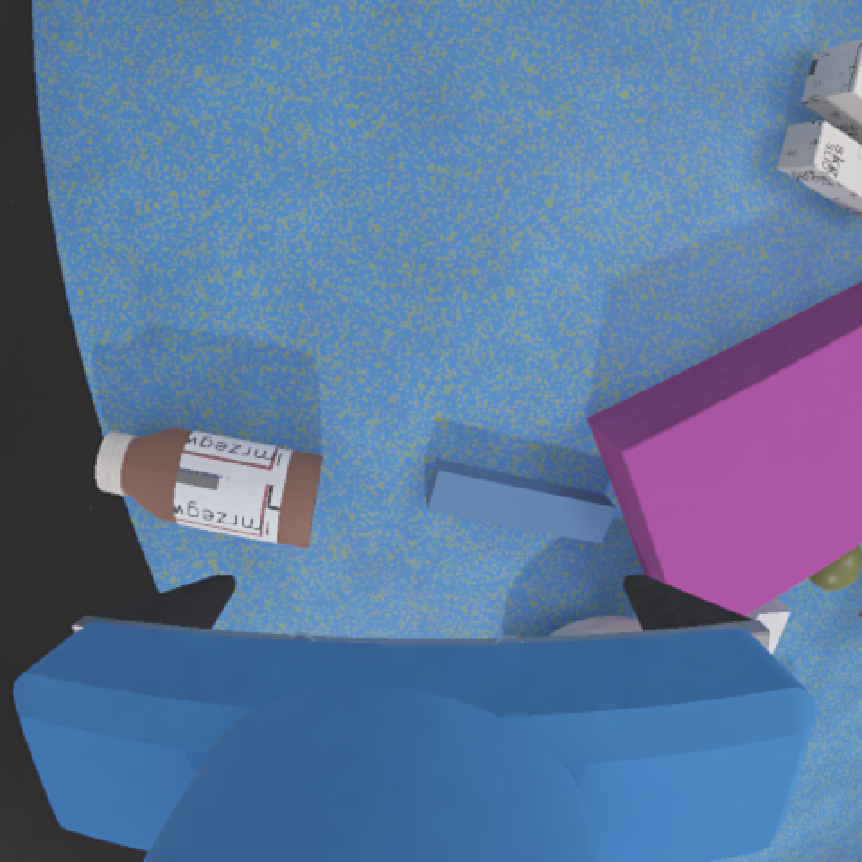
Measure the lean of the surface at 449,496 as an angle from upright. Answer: around 90°
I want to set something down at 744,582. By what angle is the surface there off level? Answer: around 0°
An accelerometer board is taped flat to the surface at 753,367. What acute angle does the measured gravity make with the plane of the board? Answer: around 0°
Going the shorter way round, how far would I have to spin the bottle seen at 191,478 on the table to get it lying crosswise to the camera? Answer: around 13°
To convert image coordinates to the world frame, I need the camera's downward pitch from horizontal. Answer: around 71°
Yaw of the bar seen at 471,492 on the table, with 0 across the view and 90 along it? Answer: around 15°
